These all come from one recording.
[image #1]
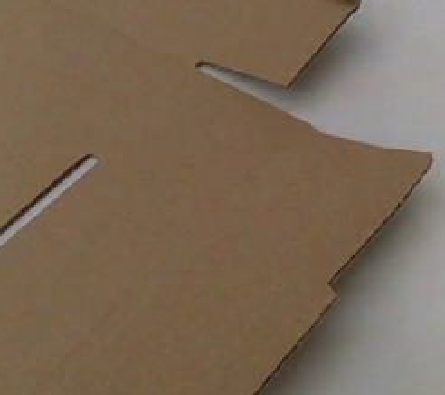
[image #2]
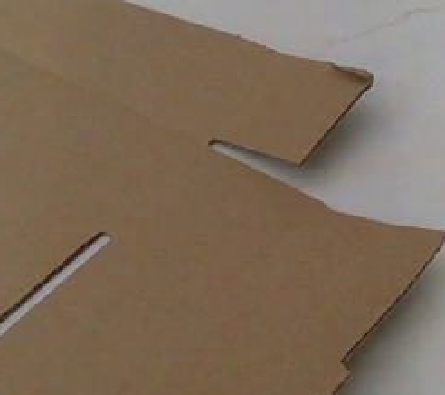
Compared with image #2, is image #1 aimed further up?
no
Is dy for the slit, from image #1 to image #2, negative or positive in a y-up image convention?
negative
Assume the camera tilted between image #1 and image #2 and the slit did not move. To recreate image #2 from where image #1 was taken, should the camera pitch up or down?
up
